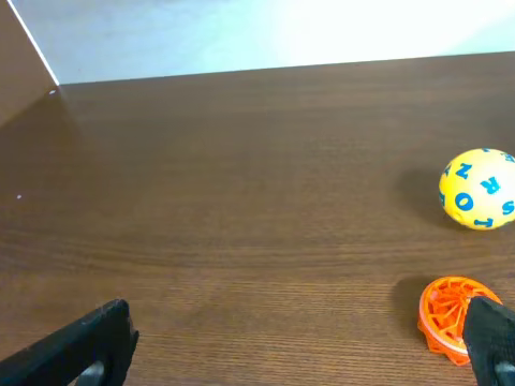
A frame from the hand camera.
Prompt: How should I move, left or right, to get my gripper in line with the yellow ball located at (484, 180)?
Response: right

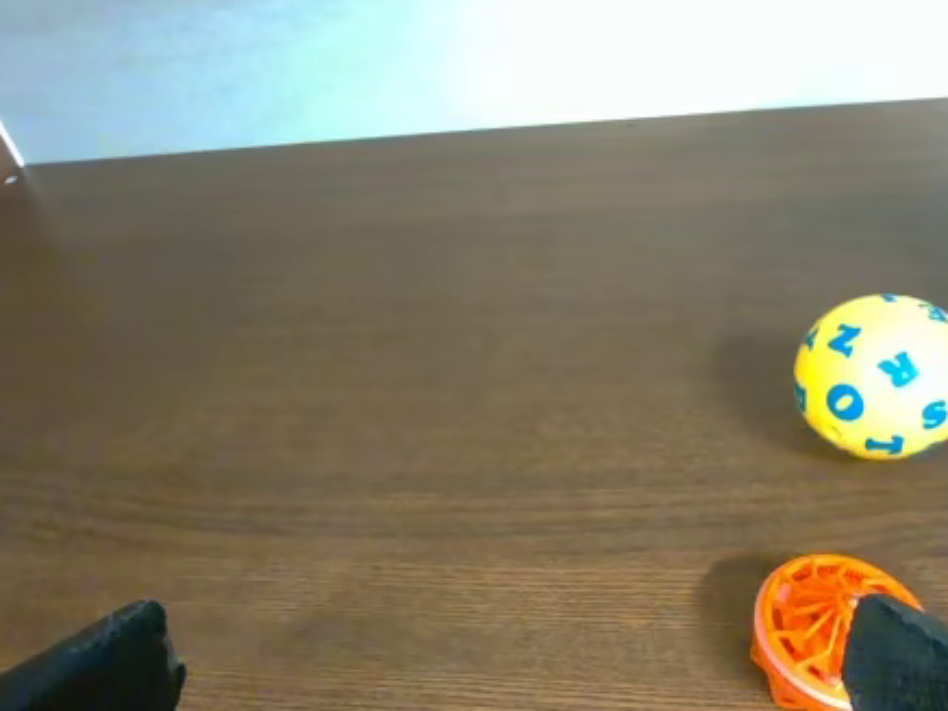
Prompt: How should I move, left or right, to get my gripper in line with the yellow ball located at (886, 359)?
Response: right

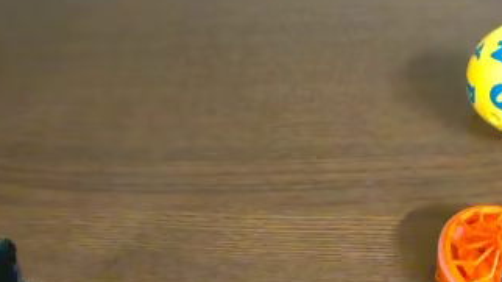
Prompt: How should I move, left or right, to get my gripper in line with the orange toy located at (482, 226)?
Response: right

